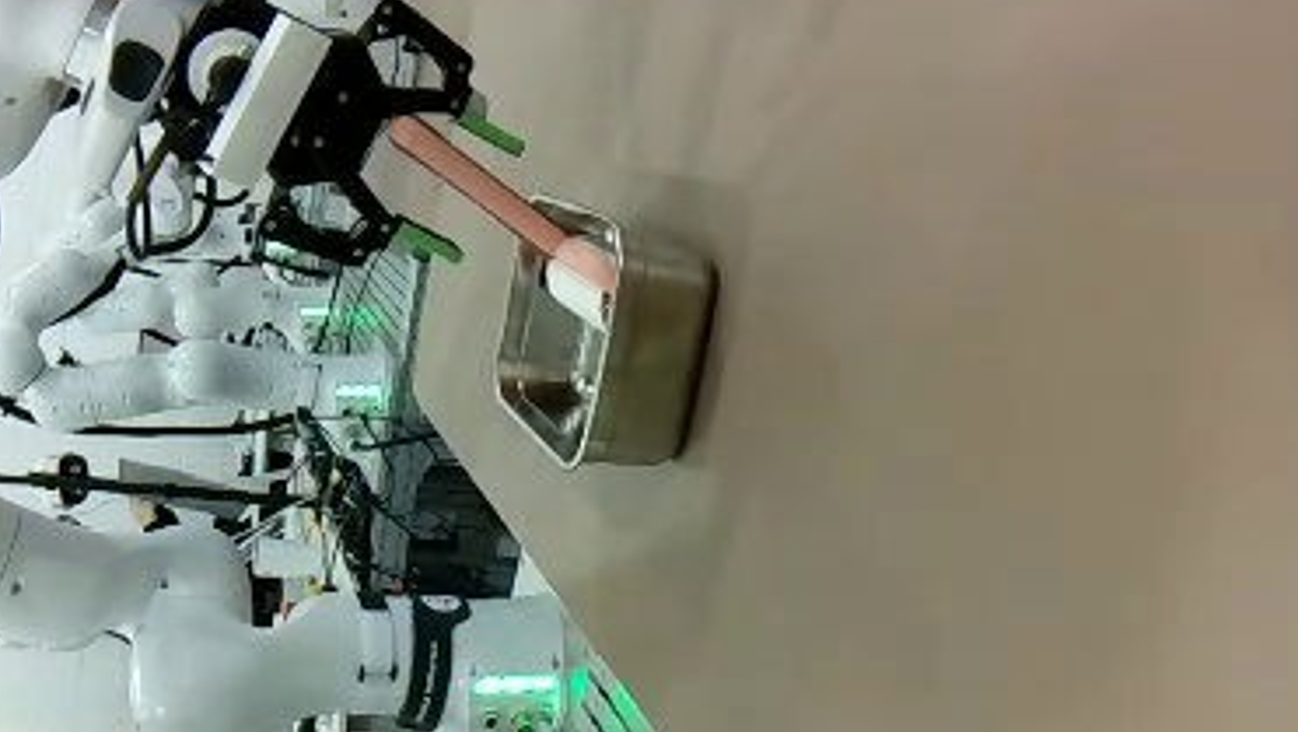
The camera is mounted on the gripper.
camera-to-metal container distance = 602 millimeters
